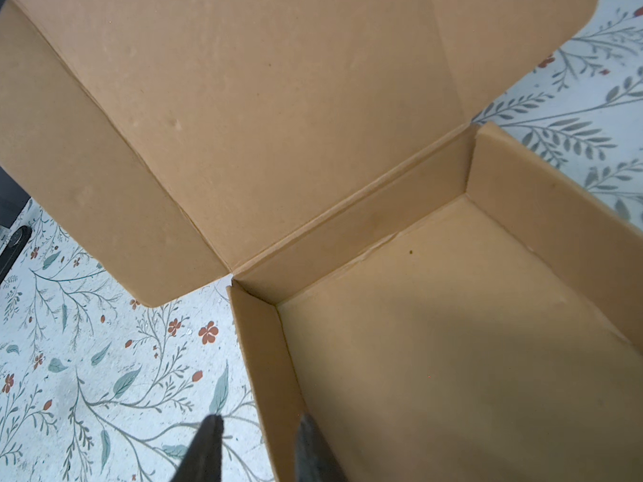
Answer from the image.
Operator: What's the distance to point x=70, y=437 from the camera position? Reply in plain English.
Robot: The photo places point x=70, y=437 at a depth of 224mm.
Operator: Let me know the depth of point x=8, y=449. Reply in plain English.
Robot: Point x=8, y=449 lies at roughly 237mm from the camera.
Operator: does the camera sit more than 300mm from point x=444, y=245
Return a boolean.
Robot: False
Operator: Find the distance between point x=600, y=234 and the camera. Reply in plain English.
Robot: The estimated depth of point x=600, y=234 from the camera is 145mm.
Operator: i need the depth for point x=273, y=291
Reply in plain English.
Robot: The camera's distance to point x=273, y=291 comes out to 206mm.
